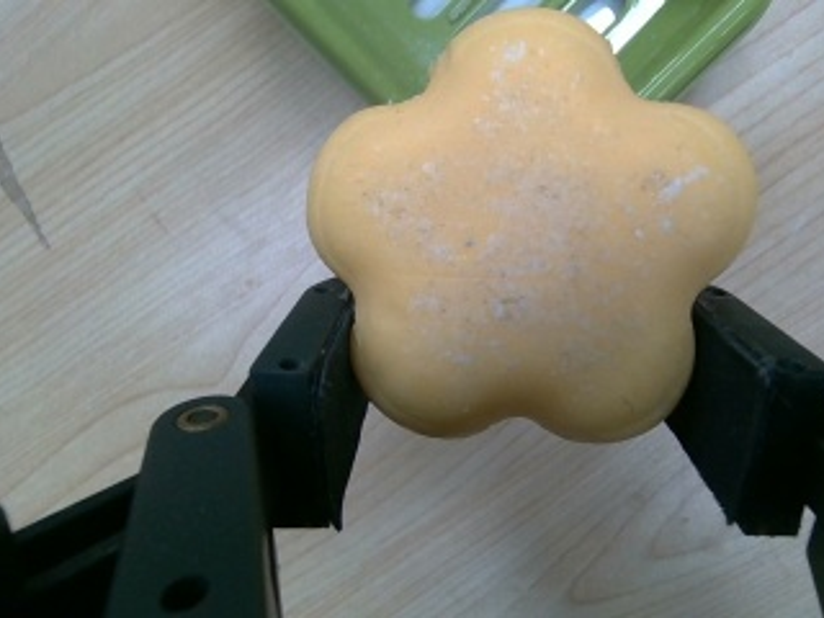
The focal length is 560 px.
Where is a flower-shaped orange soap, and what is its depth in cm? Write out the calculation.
Pixel: (534, 199)
Edge pixels: (396, 418), (632, 92)
Apparent size = √((632 - 396)² + (418 - 92)²) = 402 px
Actual size ≈ 5.4 cm
Depth = focal length · actual size / apparent size = 560 · 5.4 / 402 = 7.5 cm
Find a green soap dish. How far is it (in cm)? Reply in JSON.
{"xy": [384, 50], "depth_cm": 12.9}
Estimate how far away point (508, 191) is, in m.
0.071
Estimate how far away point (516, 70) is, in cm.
7.1
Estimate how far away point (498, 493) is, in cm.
16.8
